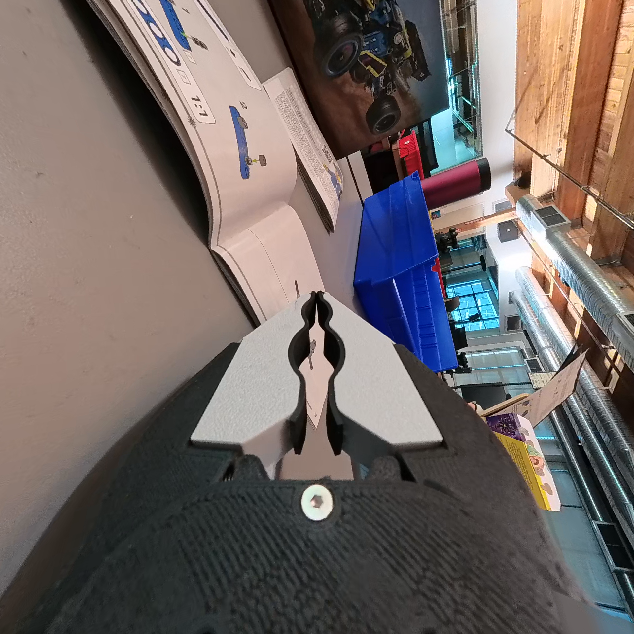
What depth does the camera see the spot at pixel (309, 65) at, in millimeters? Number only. 280
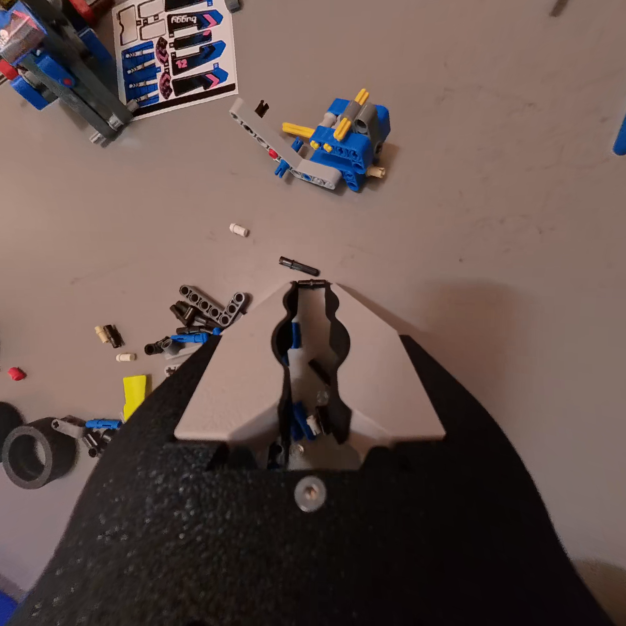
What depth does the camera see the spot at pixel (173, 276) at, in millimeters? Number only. 171
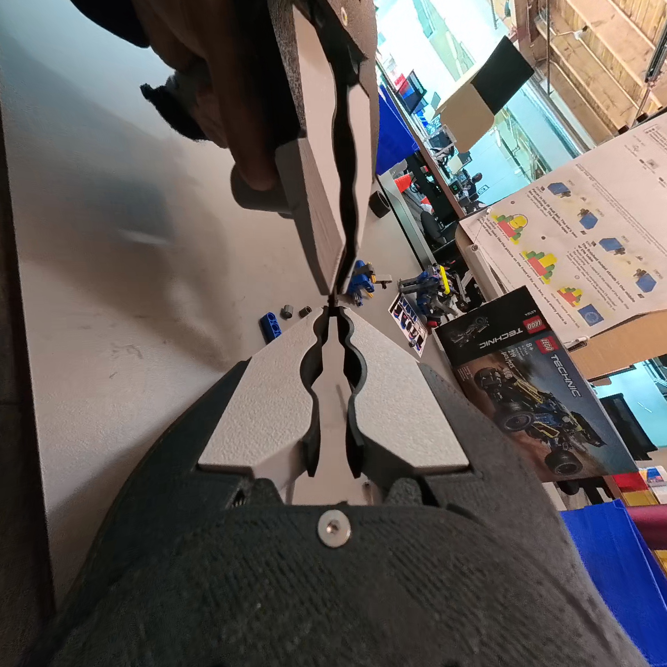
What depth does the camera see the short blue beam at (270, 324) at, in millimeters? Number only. 187
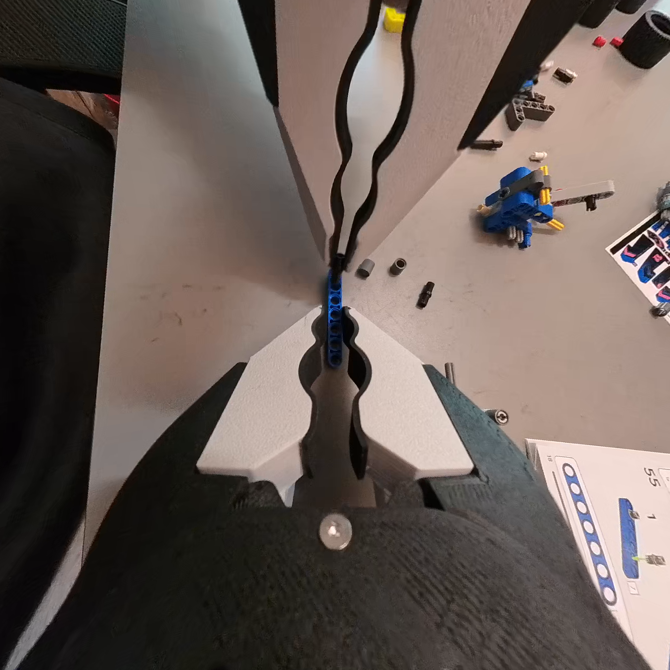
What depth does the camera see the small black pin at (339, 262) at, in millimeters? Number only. 135
